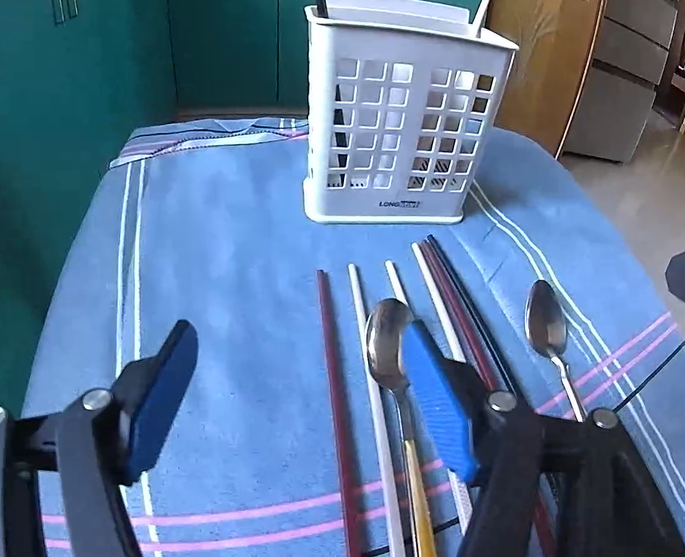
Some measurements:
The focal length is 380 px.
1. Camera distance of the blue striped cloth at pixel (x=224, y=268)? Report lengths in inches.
10.2
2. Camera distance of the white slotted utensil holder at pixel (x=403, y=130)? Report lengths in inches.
9.7
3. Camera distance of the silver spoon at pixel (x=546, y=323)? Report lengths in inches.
9.4
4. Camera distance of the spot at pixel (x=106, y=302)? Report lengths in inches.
8.7
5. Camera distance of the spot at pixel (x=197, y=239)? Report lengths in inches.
10.7
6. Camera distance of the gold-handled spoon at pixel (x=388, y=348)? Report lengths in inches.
8.3
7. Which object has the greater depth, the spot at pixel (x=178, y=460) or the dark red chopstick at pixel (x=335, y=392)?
dark red chopstick at pixel (x=335, y=392)
